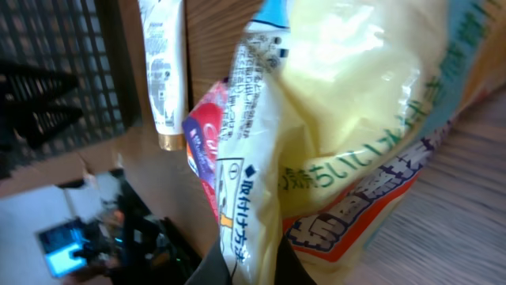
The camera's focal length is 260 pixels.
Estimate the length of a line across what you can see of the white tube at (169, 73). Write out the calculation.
True size ≈ 5.3 cm
Endpoints: (147, 75), (186, 73)
Size in pixels = √((186 − 147)² + (75 − 73)²) = 39 px
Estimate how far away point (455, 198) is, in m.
0.149
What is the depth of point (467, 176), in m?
0.142
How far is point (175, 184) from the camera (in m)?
0.497
